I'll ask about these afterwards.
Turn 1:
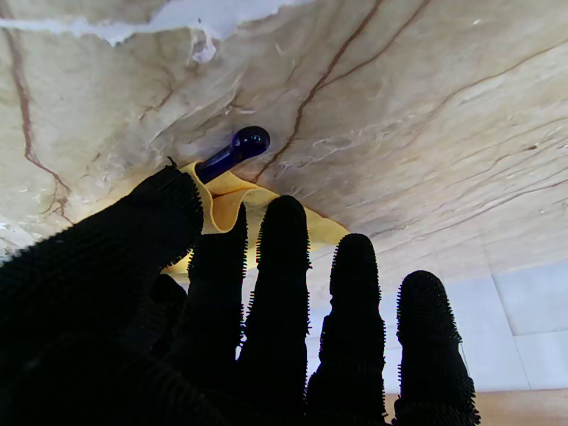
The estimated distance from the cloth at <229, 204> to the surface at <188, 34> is 0.064 metres.
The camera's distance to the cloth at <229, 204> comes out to 0.118 metres.
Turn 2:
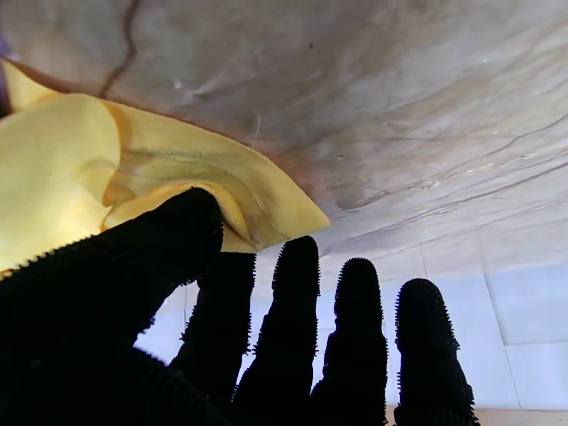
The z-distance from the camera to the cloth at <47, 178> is 0.078 metres.
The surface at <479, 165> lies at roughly 0.101 metres from the camera.
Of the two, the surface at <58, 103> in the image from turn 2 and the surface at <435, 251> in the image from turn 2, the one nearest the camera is the surface at <58, 103> in the image from turn 2.
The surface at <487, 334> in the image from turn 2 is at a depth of 0.291 metres.
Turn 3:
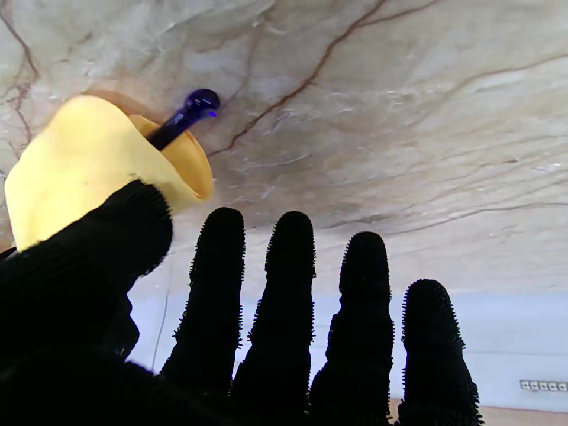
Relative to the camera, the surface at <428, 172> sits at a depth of 0.132 metres.
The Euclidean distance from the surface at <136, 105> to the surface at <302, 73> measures 0.053 metres.
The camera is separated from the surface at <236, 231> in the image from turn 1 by 0.127 metres.
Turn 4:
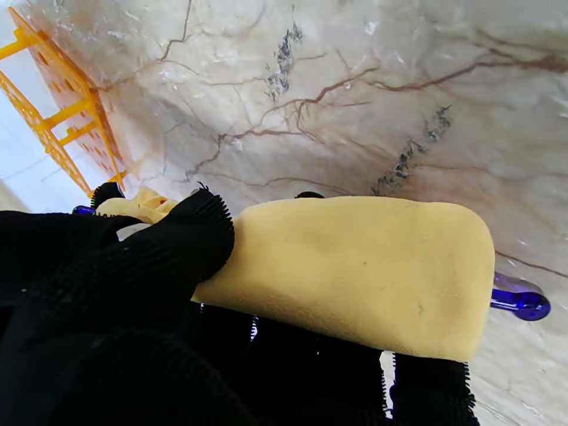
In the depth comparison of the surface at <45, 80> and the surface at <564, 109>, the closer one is the surface at <564, 109>.
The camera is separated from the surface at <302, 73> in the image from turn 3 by 0.089 metres.
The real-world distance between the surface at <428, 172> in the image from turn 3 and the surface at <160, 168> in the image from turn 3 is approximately 0.101 metres.
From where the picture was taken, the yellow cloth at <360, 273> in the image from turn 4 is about 0.090 metres away.
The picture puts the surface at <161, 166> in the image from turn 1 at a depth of 0.102 metres.
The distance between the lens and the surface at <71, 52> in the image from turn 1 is 0.063 metres.
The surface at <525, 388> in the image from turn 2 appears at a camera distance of 0.264 metres.
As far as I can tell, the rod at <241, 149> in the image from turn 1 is 0.094 metres from the camera.
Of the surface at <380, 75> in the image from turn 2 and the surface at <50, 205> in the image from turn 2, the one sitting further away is the surface at <50, 205> in the image from turn 2.
